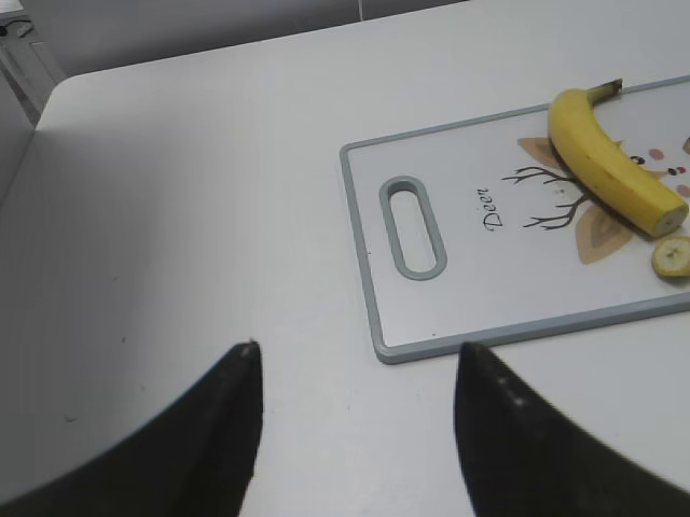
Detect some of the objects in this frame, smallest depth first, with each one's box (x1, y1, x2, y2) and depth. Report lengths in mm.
- banana slice: [652, 235, 690, 277]; 361 mm
- white cutting board: [341, 76, 690, 363]; 392 mm
- yellow banana: [549, 80, 689, 238]; 407 mm

